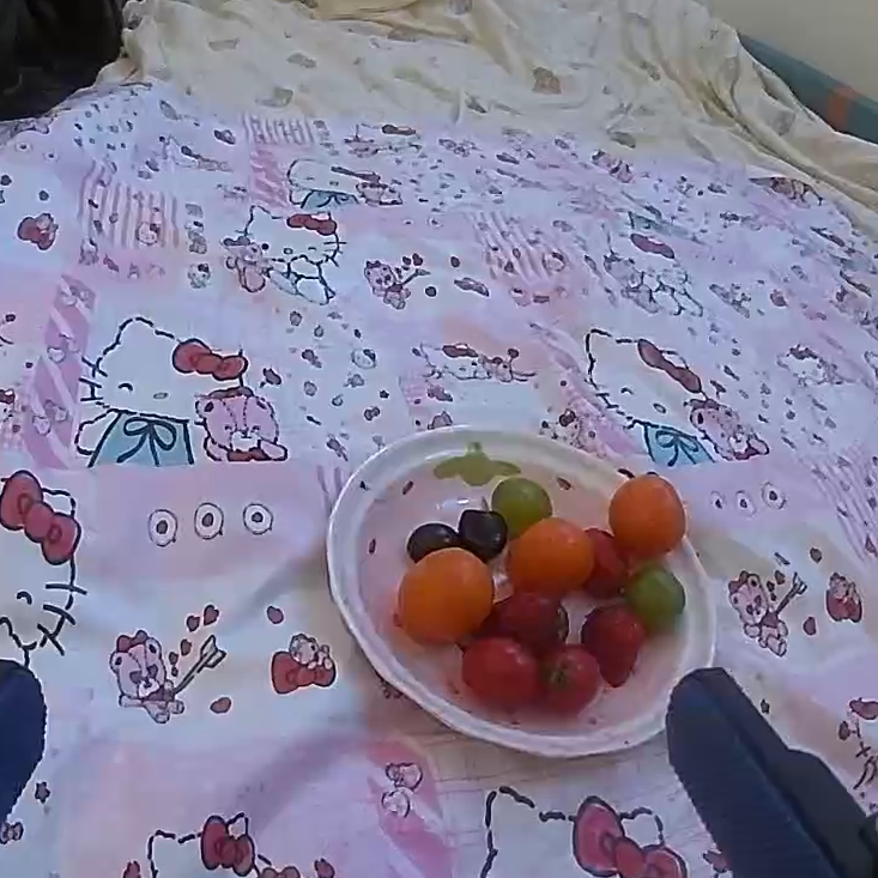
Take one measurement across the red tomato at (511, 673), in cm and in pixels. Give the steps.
Actual size ≈ 3.3 cm
Edges: (462, 673), (539, 673)
Size in the image = 539 - 462 = 77 px
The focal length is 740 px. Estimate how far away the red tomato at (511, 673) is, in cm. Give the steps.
Distance = focal length * actual size / size in the image = 740 * 3.3 / 77 = 31.7 cm
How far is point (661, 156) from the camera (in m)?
0.92
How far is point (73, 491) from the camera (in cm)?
32.9
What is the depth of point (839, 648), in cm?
34.1
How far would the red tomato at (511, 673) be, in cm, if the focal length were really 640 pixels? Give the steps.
Distance = focal length * actual size / size in the image = 640 * 3.3 / 77 = 27.4 cm
